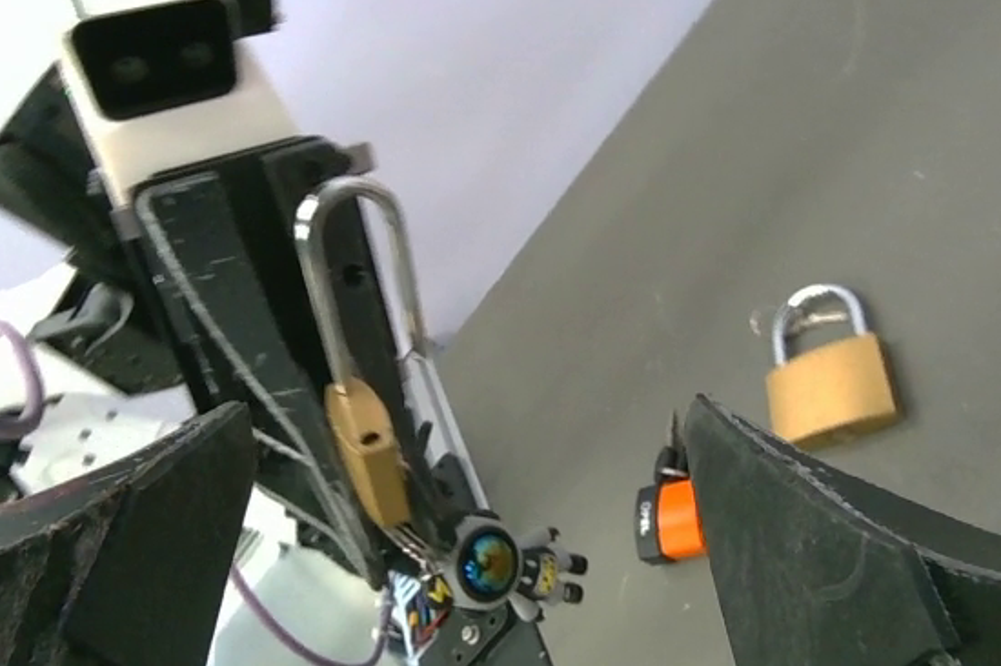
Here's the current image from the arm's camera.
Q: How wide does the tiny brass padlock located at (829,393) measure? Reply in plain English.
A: About 6.4 cm.
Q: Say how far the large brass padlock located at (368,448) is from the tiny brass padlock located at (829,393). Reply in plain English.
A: I'd say 29.2 cm.
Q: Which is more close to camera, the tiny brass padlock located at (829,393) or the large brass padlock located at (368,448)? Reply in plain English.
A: Looks like the large brass padlock.
